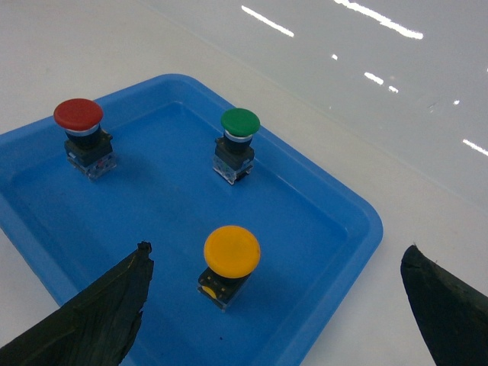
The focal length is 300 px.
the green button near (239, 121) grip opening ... 37 millimetres.
